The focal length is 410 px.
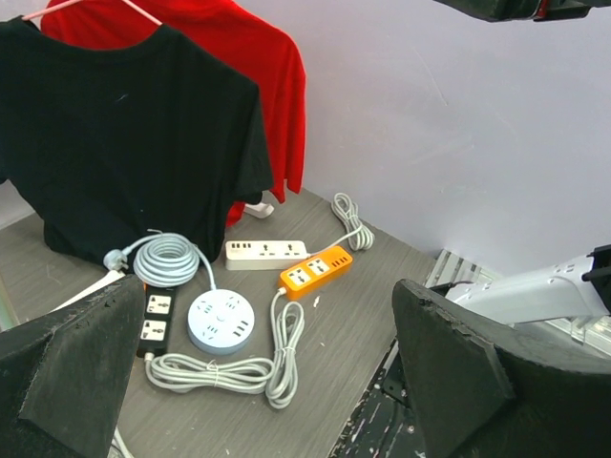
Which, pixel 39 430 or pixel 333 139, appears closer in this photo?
pixel 39 430

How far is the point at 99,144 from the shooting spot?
597 millimetres

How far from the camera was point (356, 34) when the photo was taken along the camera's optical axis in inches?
31.53

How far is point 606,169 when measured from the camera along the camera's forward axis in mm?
725

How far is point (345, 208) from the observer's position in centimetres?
98.3

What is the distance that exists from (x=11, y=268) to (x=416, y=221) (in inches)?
31.98

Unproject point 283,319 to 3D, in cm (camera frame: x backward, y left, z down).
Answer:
(-69.9, 3.9, 15.3)

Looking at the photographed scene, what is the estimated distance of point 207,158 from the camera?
2.014 feet

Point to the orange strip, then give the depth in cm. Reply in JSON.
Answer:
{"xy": [316, 270], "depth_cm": 78.7}

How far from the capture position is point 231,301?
2.260ft

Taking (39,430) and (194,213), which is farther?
(194,213)

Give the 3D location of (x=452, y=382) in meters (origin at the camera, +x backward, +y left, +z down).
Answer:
(-0.099, -0.034, 0.036)

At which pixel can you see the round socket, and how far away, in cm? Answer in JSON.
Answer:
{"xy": [221, 322], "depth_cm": 65.9}

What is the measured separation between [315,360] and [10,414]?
64.8cm

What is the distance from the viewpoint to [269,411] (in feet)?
1.985

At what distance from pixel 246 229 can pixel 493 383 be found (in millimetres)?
804

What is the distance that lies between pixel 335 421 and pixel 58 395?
1.964ft

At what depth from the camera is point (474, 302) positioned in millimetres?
577

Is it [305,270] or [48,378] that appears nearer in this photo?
[48,378]
